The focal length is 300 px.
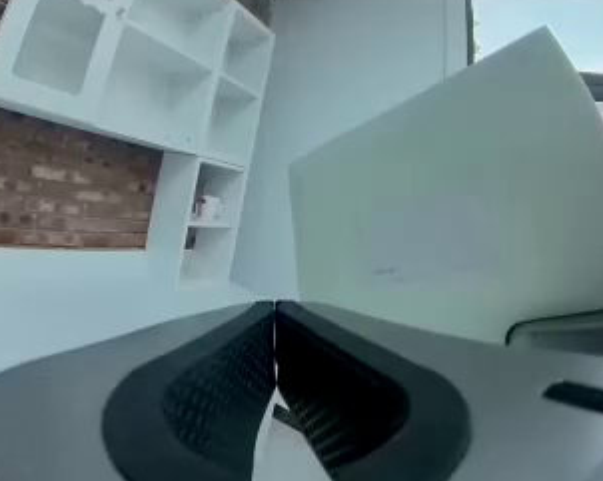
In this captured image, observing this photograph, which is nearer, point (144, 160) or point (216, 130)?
point (144, 160)

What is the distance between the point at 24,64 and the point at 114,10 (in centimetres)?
28.4

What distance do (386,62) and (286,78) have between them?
553 millimetres

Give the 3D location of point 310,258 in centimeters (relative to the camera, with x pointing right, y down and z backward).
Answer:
(0.7, 1.5, -25.4)

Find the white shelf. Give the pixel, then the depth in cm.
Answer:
(126,54), 84.5 cm

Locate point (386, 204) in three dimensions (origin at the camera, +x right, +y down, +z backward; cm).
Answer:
(5.6, -2.2, -19.5)

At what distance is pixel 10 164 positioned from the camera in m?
0.701

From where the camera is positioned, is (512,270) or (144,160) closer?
(512,270)

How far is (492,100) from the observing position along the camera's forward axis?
14.4 centimetres

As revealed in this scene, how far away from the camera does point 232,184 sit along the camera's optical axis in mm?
1269

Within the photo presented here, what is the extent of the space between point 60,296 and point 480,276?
113.4 cm

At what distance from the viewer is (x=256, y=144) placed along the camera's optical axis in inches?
61.96

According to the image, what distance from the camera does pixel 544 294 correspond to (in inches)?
5.20

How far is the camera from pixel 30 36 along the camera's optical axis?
1.494ft

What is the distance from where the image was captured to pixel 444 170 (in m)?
0.165

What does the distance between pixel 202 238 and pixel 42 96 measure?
93.3 cm

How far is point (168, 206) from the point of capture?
1096 mm

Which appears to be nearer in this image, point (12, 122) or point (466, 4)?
point (12, 122)
